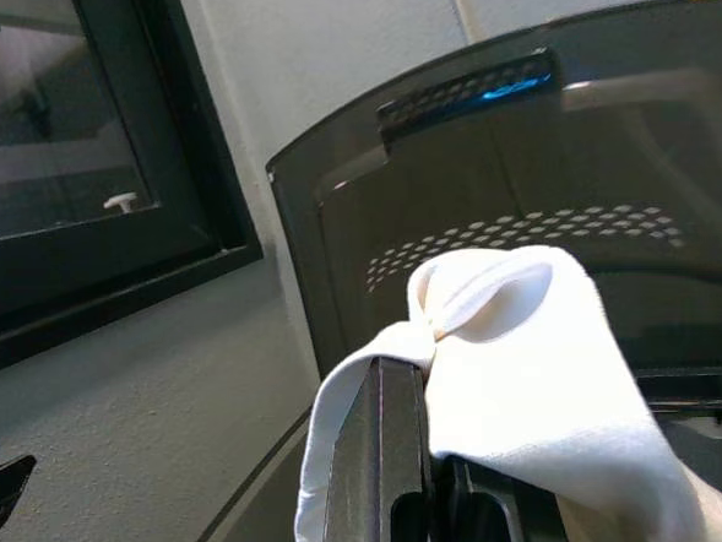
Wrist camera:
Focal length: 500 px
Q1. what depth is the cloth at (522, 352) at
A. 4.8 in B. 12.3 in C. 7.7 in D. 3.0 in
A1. D

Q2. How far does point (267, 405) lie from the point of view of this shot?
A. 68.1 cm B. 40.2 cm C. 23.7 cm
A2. A

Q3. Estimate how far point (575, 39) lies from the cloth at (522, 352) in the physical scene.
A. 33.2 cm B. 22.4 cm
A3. A

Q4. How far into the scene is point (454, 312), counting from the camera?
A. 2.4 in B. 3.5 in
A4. B

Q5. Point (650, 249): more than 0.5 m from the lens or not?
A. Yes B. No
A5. B

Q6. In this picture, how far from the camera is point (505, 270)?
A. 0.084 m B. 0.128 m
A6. A

